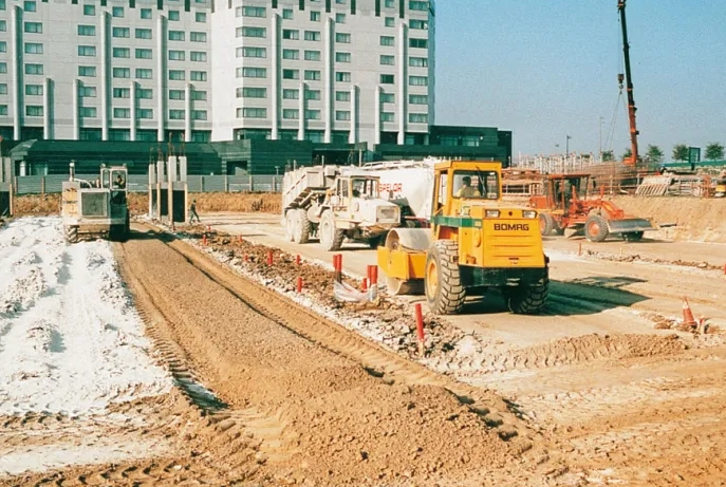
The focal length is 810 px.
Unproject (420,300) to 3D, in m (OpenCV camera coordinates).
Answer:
(1.12, 1.12, 15.92)

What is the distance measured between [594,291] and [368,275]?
17.2ft

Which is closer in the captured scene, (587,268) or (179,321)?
(179,321)

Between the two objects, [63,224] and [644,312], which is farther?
[63,224]

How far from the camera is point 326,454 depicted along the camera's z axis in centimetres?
690

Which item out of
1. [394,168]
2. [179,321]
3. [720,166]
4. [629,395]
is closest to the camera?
[629,395]

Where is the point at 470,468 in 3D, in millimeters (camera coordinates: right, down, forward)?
(880, 1836, 6654)

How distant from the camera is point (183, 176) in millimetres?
34457

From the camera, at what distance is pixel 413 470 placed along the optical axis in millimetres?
6587

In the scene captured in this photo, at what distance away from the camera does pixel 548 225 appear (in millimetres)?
31420

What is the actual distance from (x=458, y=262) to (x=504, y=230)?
3.22ft

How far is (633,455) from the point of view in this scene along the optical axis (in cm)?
701

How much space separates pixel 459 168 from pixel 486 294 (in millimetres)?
2405

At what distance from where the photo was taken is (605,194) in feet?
135

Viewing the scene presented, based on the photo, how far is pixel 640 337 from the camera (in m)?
11.8

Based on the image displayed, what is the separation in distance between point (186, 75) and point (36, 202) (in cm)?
2210

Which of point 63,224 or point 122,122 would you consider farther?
point 122,122

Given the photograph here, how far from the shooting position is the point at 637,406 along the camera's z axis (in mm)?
8544

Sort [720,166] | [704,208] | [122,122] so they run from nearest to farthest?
[704,208]
[720,166]
[122,122]

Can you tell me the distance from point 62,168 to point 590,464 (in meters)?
65.3

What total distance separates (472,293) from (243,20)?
197 feet

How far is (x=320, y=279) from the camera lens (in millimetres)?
19046

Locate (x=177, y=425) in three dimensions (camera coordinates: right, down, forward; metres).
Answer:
(-1.80, 1.76, 7.94)
